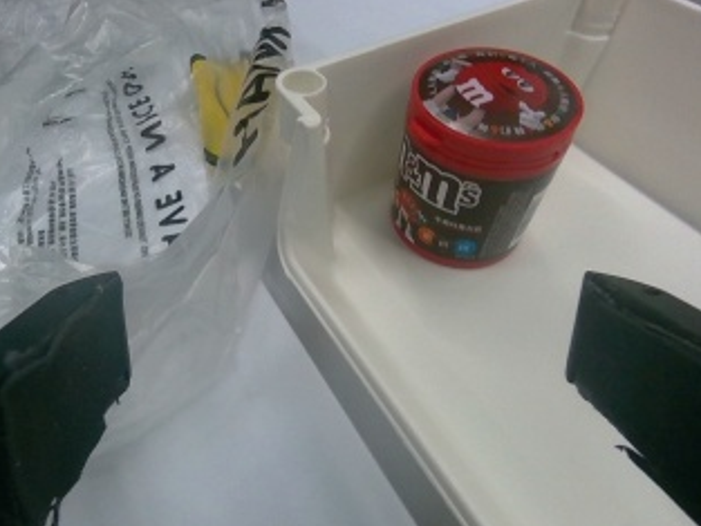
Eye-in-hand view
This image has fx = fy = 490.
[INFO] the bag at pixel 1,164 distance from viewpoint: 242 mm
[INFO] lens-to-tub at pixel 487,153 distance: 177 mm
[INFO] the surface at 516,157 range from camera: 177 mm
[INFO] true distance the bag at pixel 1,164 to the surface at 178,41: 131 mm
